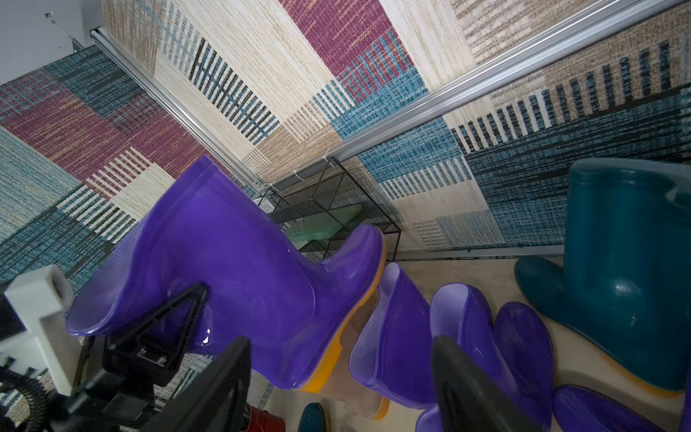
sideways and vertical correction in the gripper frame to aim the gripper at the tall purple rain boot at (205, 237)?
The gripper should go 14.3 centimetres left and 4.5 centimetres down.
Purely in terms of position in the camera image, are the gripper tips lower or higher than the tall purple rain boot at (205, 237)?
The gripper tips are lower in the camera image.
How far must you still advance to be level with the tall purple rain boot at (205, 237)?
Something like 15.1 centimetres.
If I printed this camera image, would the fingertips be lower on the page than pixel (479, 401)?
No.
